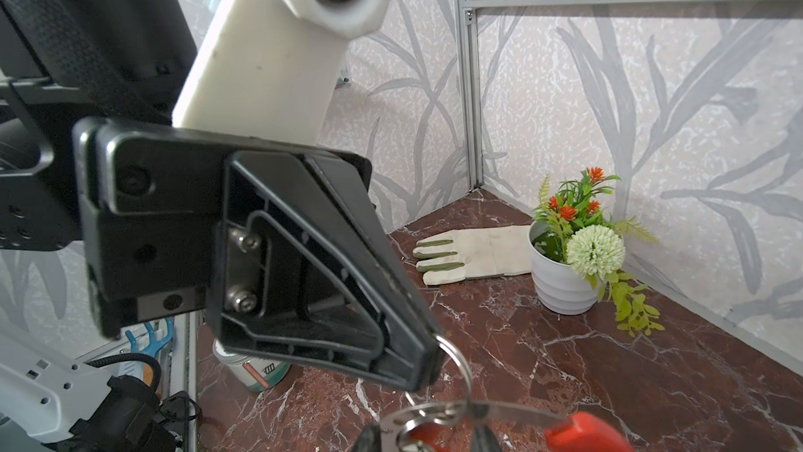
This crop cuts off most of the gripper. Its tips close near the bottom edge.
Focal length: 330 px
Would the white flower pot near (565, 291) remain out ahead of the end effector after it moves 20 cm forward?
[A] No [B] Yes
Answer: B
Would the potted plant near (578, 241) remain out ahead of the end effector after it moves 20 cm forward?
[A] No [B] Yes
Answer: B
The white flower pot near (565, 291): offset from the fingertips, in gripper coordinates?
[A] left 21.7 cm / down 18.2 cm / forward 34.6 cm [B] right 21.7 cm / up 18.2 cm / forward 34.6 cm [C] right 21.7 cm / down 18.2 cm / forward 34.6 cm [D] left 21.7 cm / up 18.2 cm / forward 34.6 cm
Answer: C
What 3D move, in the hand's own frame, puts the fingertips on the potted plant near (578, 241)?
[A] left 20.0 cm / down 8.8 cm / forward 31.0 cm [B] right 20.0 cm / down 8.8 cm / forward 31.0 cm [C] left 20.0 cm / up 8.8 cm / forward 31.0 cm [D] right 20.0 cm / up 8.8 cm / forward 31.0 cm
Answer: B
